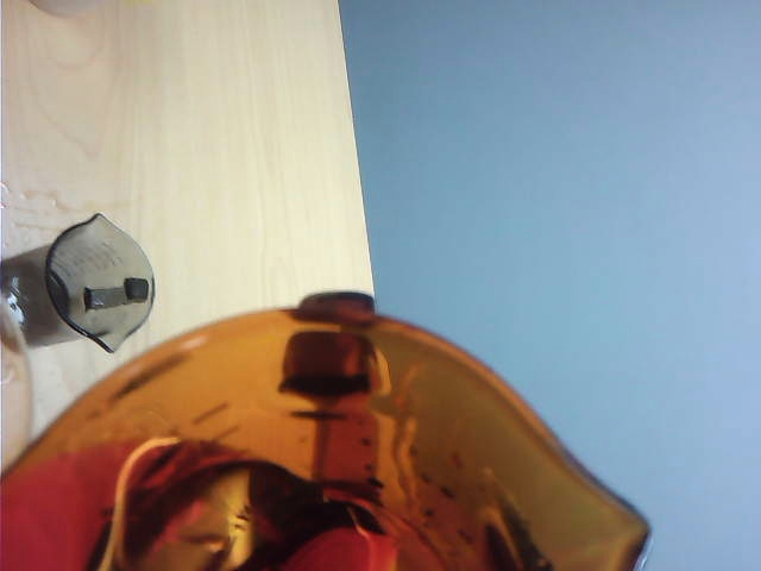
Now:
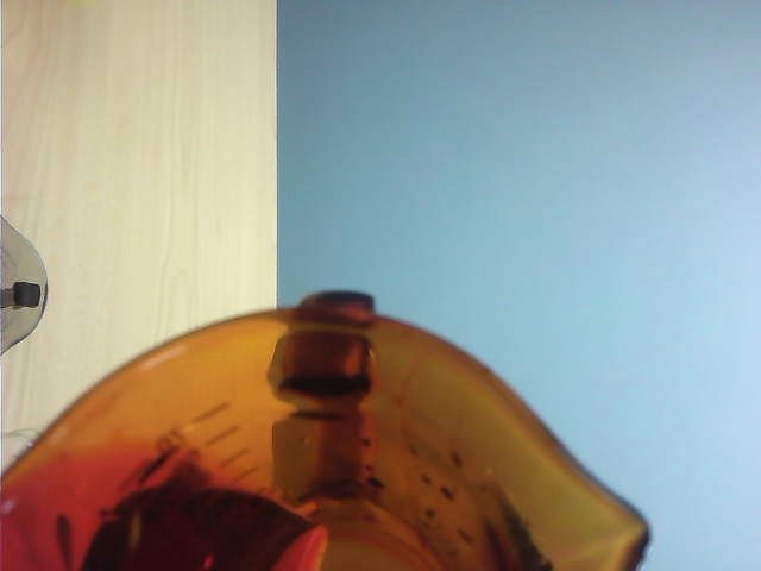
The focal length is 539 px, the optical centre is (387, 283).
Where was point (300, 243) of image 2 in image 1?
[387, 223]
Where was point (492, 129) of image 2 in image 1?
[577, 72]
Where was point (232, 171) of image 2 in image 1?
[313, 160]
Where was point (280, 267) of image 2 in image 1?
[370, 249]
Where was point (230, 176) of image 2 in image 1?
[312, 165]
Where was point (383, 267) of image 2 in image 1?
[474, 236]
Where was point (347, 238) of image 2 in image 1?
[434, 212]
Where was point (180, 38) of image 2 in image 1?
[249, 35]
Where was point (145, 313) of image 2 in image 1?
[248, 303]
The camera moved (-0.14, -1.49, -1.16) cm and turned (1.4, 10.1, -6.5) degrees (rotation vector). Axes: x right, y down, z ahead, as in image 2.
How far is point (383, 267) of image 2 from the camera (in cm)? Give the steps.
Same point in image 1: (474, 236)
Lens distortion: small
Without the rotation = (474, 236) rotated by (-1.4, -10.1, 6.5) degrees = (382, 254)
Disparity in y = 254 - 267 = -13 px
Pixels from centre = 254 - 283 = -29 px
Depth = (focal length × move down - pixels from centre × move ahead) / disparity = (539 × (-1.49) - (-29) × (-1.16)) / (-13) = (-803.11 - 33.64) / (-13) = -836.75 / (-13) = 64.4 cm
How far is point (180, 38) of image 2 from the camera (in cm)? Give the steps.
Same point in image 1: (249, 35)
Lens distortion: small
Without the rotation = (249, 35) rotated by (-1.4, -10.1, 6.5) degrees = (175, 17)
Disparity in y = 17 - 38 = -21 px
Pixels from centre = 17 - 283 = -266 px
Depth = (focal length × move down - pixels from centre × move ahead) / disparity = (539 × (-1.49) - (-266) × (-1.16)) / (-21) = (-803.11 - 308.56) / (-21) = -1111.67 / (-21) = 52.9 cm
